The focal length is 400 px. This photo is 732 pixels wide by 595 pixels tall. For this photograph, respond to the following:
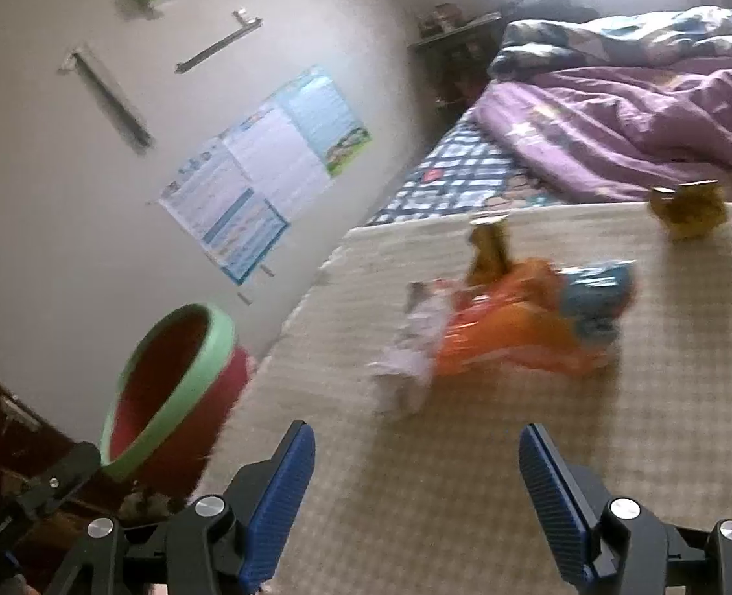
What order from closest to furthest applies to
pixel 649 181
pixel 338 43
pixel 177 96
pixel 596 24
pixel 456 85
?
1. pixel 649 181
2. pixel 596 24
3. pixel 177 96
4. pixel 338 43
5. pixel 456 85

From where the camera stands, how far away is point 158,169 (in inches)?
55.94

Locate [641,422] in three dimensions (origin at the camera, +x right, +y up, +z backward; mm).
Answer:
(148, -66, -170)

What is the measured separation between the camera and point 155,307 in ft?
4.804

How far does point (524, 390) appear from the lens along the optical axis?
0.749ft

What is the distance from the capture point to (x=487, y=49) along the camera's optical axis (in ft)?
7.385

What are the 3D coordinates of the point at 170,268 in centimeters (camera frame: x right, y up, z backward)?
(-80.8, 13.3, -150.0)

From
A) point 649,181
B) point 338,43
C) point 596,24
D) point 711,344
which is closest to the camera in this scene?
point 711,344

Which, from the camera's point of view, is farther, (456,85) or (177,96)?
(456,85)

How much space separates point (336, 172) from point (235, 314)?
0.913 meters

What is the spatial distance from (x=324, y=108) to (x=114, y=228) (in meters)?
1.218

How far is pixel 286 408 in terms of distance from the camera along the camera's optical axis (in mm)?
339

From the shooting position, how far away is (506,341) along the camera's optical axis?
0.693 feet

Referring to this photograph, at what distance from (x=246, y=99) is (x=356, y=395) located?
1777mm

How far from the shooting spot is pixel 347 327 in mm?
369

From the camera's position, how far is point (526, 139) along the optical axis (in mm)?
1059

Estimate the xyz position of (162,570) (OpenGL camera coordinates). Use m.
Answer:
(-0.046, -0.056, -0.062)

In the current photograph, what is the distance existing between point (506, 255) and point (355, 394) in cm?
15.6

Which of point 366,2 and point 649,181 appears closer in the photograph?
point 649,181

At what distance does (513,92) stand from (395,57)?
1.330 m

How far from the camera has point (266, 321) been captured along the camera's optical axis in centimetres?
183.4

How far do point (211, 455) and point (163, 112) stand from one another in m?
1.567
